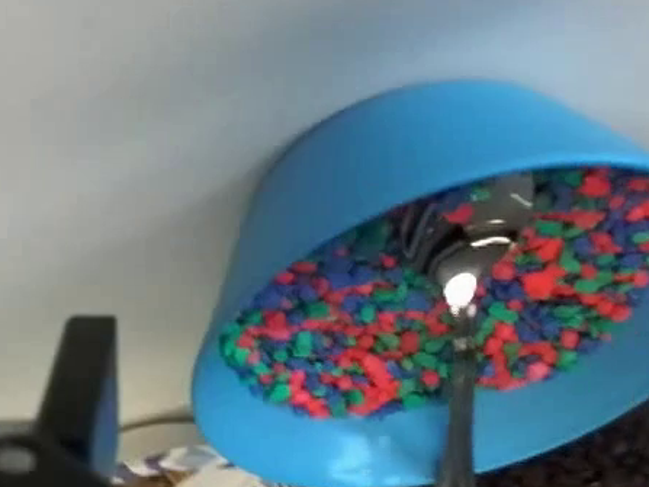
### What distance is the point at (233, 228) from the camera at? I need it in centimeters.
36.2 cm.

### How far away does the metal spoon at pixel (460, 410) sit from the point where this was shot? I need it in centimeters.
39.5 cm.

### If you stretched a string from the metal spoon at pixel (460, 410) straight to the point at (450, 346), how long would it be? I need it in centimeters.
2.3 cm.

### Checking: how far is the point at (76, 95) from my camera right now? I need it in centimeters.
29.8 cm.

